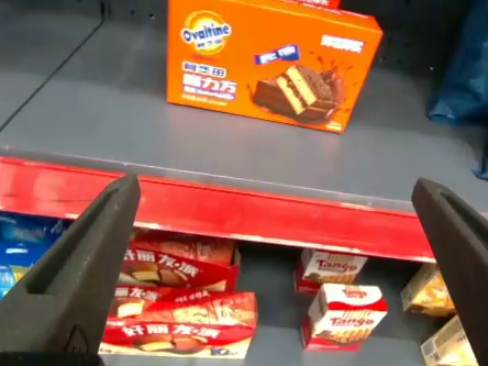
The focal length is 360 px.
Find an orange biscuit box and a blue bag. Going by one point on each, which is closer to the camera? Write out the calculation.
Orange biscuit box: pixel (270, 56), depth ≈ 31.7 cm
Blue bag: pixel (470, 99), depth ≈ 41.0 cm
Depths: 31.7 < 41.0
Closer: orange biscuit box
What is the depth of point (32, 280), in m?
0.077
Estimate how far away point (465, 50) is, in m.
0.417
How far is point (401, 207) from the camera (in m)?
0.294
